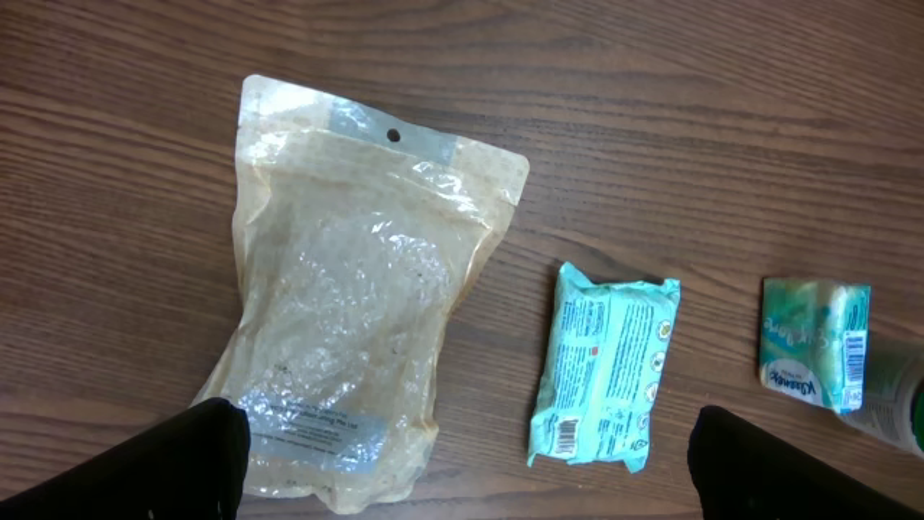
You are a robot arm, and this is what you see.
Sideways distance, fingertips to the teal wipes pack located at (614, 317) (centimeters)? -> That's 8.9 cm right.
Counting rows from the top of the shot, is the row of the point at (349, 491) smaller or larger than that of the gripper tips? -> The row number is larger for the point at (349, 491).
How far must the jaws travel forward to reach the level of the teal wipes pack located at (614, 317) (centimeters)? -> Close to 16.2 cm.
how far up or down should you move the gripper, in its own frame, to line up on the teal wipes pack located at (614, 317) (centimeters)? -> Move 7.8 cm down.
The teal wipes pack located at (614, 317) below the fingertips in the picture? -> No.
